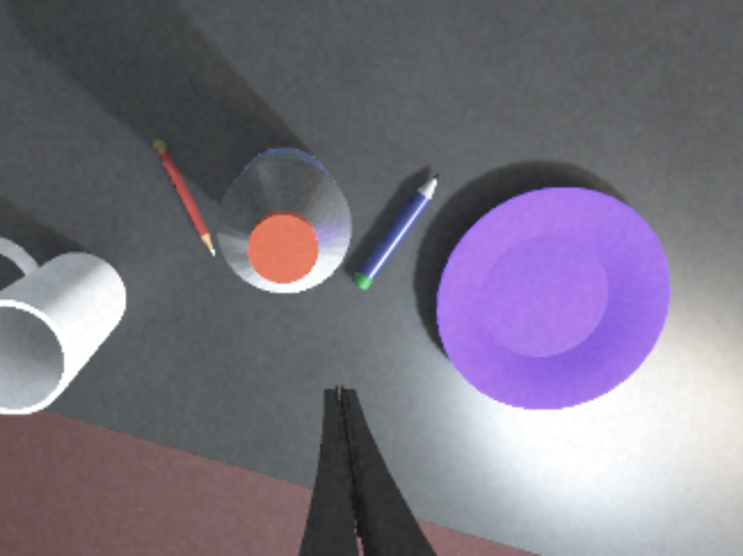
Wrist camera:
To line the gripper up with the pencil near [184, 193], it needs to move 87 mm to the left.
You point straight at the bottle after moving 15 mm to the left and 18 mm up.
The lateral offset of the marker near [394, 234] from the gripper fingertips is 57 mm to the right.
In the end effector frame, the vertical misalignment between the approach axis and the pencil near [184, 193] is 10 mm up.
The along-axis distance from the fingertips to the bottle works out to 115 mm.
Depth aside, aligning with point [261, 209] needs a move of 26 mm to the left and 23 mm up.
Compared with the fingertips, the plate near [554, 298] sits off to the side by 176 mm to the right.
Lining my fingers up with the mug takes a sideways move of 191 mm to the left.
